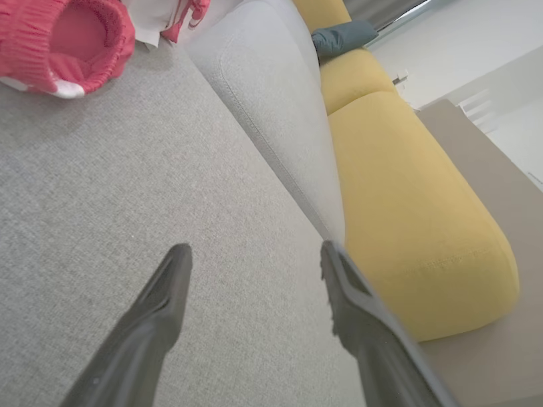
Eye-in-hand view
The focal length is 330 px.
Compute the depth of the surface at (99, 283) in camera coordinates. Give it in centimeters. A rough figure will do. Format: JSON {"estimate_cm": 16}
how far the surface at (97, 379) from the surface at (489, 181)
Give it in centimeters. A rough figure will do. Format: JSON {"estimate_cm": 145}
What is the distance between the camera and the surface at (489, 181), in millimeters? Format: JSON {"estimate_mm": 1240}
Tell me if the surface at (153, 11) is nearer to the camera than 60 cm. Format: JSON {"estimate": true}
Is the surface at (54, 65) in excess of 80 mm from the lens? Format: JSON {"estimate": true}
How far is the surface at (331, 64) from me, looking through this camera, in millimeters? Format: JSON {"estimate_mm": 2296}
